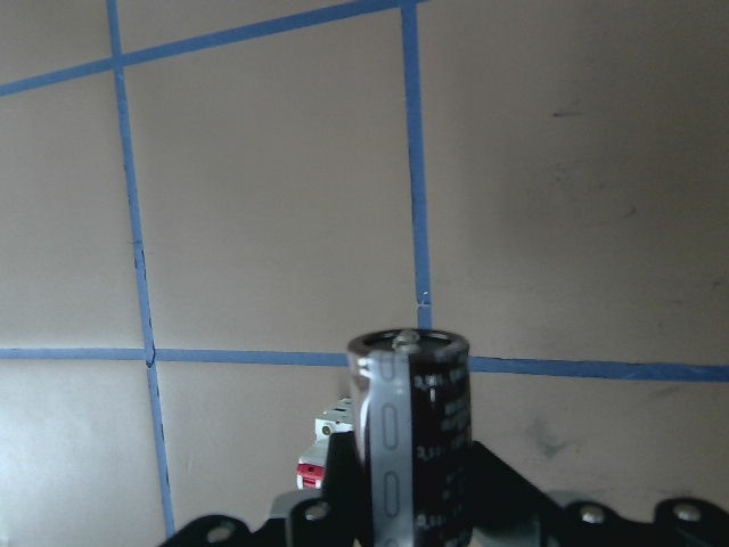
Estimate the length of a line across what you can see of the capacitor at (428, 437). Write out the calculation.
Actual size ≈ 2.8 cm
Endpoints: (355, 439), (470, 436)
Size in pixels = √((470 - 355)² + (439 - 436)²) = 115 px
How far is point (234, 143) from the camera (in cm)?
39.4
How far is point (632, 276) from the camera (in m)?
0.314
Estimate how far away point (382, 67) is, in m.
0.350
